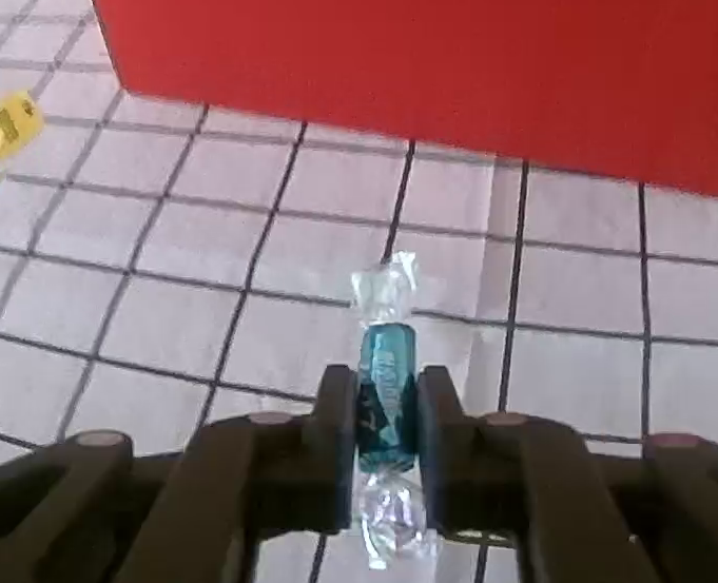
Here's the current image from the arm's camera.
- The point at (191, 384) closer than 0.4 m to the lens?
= yep
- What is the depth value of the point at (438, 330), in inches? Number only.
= 10.2
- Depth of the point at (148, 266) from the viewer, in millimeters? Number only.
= 282
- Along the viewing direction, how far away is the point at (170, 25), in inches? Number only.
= 11.5
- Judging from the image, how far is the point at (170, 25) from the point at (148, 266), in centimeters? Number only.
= 9.6
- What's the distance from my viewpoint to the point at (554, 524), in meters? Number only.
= 0.073
